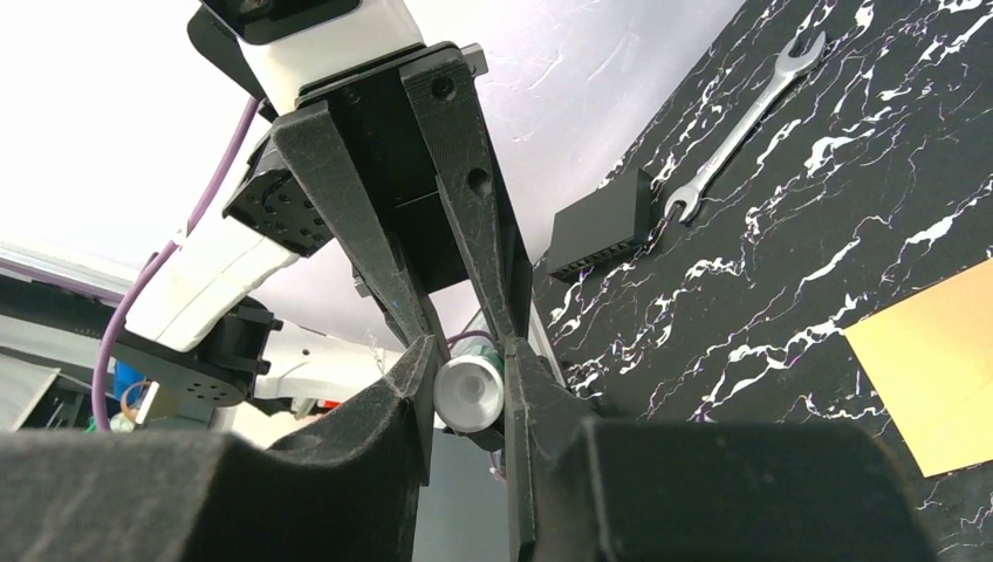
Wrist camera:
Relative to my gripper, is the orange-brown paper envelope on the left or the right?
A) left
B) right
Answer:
B
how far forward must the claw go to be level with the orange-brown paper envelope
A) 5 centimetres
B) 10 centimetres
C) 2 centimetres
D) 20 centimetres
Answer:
B
